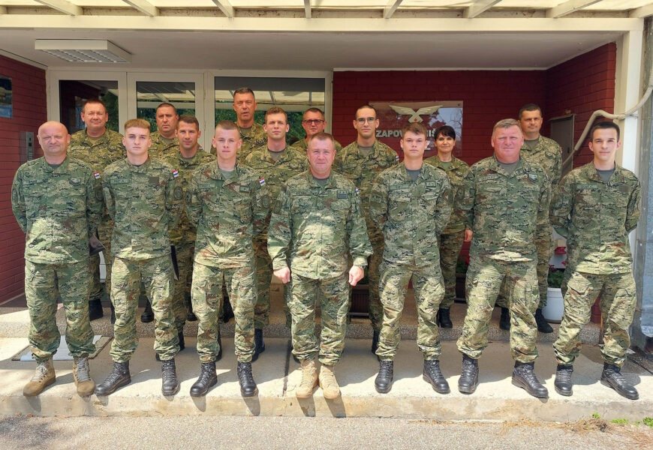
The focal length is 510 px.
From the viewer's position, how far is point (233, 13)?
438cm

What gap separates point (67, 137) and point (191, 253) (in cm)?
131

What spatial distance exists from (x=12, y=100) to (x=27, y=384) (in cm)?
357

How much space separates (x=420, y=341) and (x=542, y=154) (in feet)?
6.70

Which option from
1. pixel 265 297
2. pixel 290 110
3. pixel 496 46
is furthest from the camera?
pixel 290 110

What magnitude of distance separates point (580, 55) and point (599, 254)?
2.60 m

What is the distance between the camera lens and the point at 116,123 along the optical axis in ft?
21.5

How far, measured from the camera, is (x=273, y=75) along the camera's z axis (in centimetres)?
649

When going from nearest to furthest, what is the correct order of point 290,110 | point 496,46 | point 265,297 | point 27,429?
point 27,429, point 265,297, point 496,46, point 290,110

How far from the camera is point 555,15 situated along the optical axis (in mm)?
4258

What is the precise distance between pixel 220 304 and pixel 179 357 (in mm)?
813

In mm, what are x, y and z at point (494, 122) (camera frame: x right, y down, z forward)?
(2102, -1284, 6398)

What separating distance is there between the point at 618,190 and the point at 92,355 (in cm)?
420

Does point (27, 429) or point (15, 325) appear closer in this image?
point (27, 429)

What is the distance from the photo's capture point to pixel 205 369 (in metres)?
3.69

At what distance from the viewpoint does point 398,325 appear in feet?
12.3

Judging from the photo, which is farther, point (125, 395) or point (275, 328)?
point (275, 328)

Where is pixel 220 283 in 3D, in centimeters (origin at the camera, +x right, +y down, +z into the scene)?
(-76, 42, 368)

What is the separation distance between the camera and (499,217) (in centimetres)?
375

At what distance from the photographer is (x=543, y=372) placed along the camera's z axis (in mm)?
4062

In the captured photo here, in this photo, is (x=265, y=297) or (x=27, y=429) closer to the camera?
(x=27, y=429)

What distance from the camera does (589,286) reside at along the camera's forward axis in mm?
3746

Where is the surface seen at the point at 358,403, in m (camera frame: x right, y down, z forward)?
(0.23, 1.26, 3.60)
